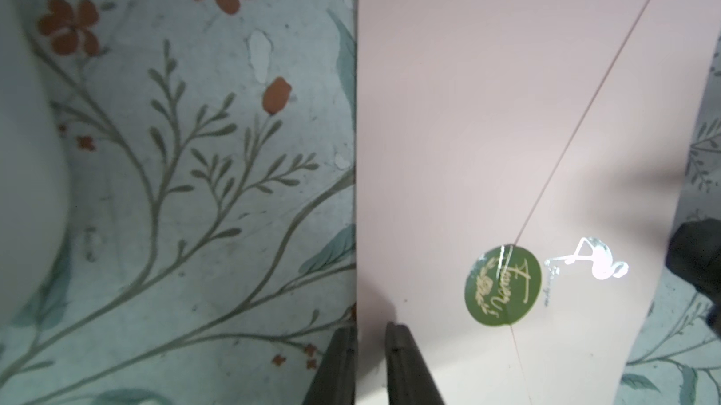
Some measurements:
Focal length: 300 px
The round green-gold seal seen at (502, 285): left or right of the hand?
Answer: Right.
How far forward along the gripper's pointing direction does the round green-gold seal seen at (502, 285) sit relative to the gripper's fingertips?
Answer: 0.4 inches in the pointing direction.
